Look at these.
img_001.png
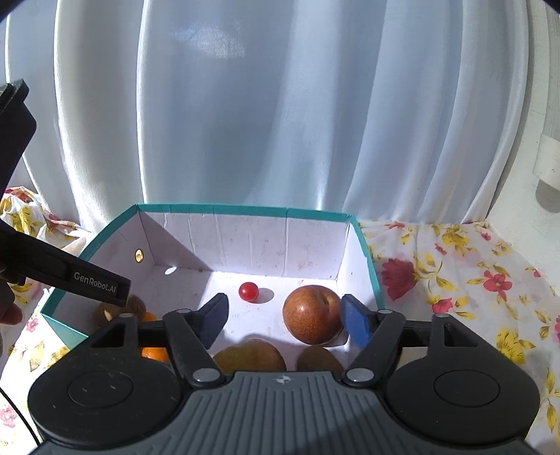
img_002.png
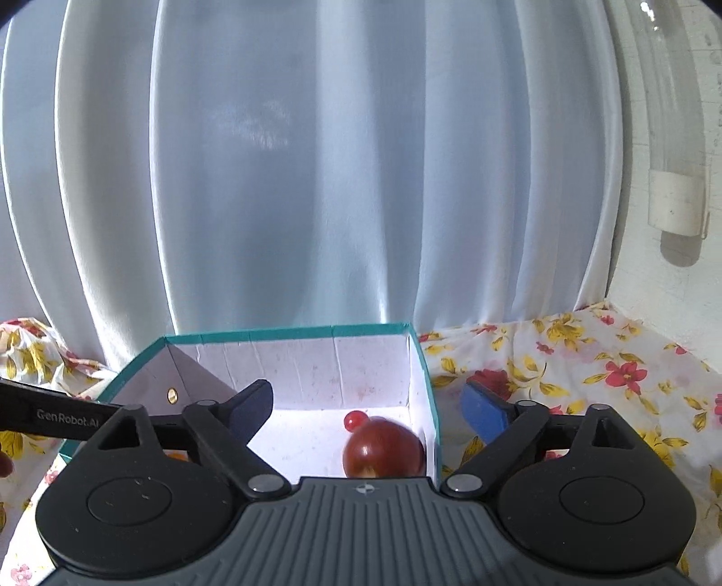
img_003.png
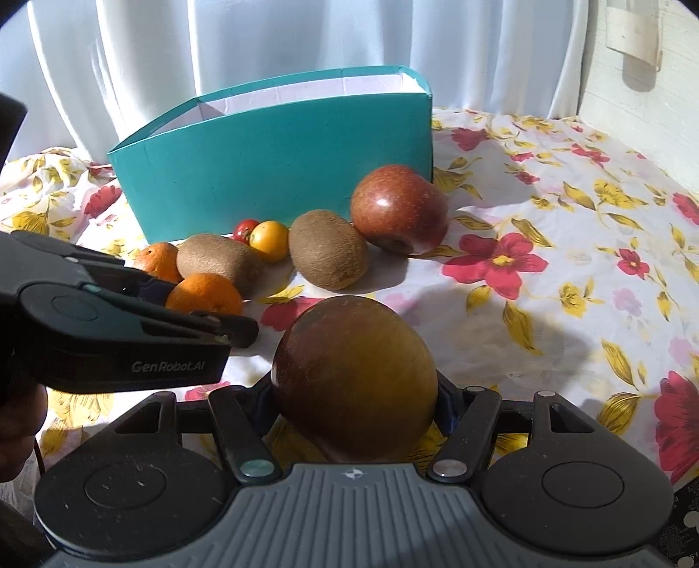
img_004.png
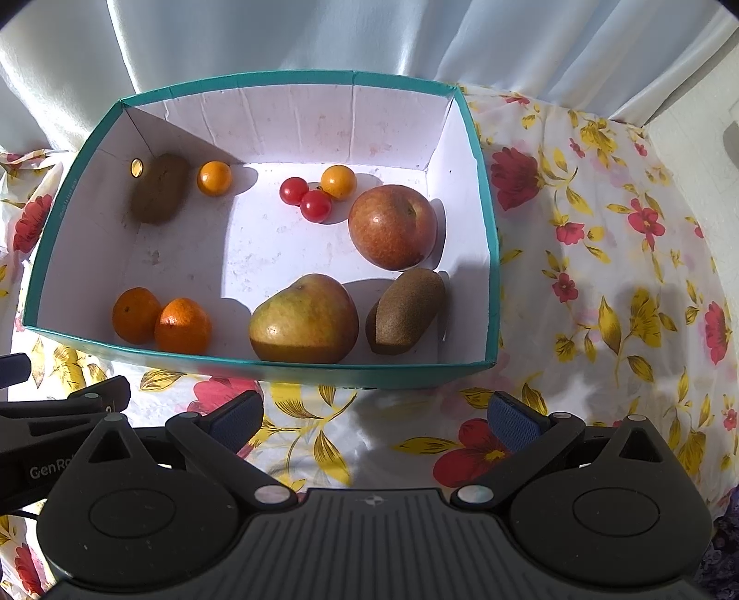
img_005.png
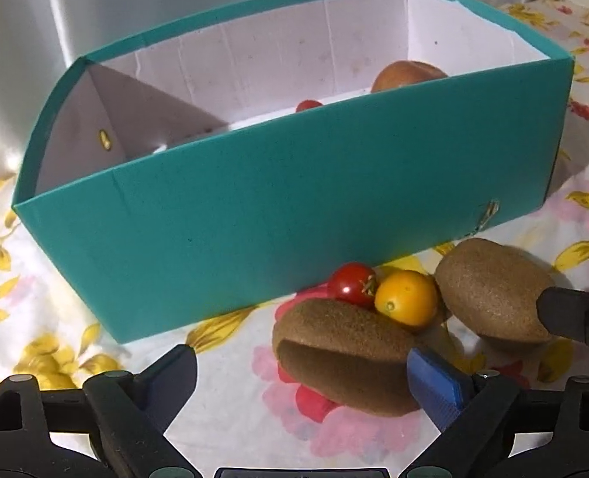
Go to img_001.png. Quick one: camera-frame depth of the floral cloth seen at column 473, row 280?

I'd estimate 348 mm.

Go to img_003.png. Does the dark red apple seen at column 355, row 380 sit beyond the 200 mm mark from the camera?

Nope.

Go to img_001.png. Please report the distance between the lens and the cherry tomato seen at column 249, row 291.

It's about 315 mm away.

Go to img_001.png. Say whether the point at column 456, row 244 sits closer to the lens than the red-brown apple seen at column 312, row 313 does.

Nope.

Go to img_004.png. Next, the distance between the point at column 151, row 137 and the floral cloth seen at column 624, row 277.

Around 498 mm, point to point.

